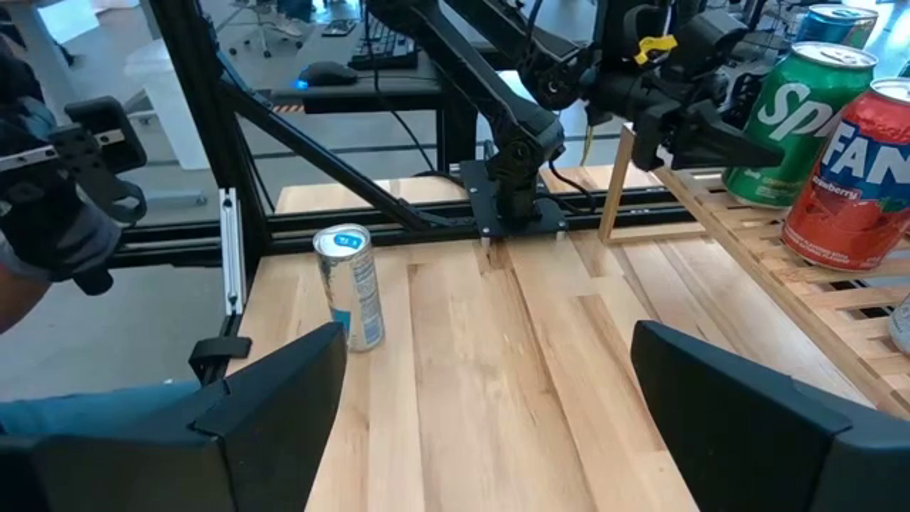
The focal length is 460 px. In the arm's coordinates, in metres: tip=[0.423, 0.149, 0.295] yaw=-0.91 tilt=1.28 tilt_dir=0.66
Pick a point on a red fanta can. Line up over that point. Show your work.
Red fanta can: pixel (848, 219)
Going straight down, the gripper lands: below the image
Error right in the image ≈ 0.259 m
Error up in the image ≈ 0.188 m
Image right, in the arm's axes = (cos(yaw), sin(yaw)) = (cos(-0.91), sin(-0.91)) = (0.614, -0.790)
Image up, in the arm's axes = (-sin(yaw), cos(yaw)) = (0.790, 0.614)
Move = error right × image right + error up × image up = 0.259 × (0.614, -0.790) + 0.188 × (0.790, 0.614) = (0.308, -0.089) m
New position = tip + move = (0.423, 0.149) + (0.308, -0.089) = (0.731, 0.060) m
Distance to move = √(0.308² + (-0.089)²) = 0.321 m
Lined up before the move (within 0.02 m)? 0.321 ≥ 0.02, so no
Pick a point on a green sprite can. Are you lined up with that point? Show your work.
Green sprite can: pixel (822, 76)
Going straight down, the gripper lands: below the image
Error right in the image ≈ 0.258 m
Error up in the image ≈ 0.265 m
Image right, in the arm's axes = (cos(yaw), sin(yaw)) = (cos(-0.91), sin(-0.91)) = (0.614, -0.790)
Image up, in the arm's axes = (-sin(yaw), cos(yaw)) = (0.790, 0.614)
Move = error right × image right + error up × image up = 0.258 × (0.614, -0.790) + 0.265 × (0.790, 0.614) = (0.368, -0.041) m
New position = tip + move = (0.423, 0.149) + (0.368, -0.041) = (0.791, 0.108) m
Distance to move = √(0.368² + (-0.041)²) = 0.370 m
Lined up (within 0.02 m)? 0.370 ≥ 0.02, so no
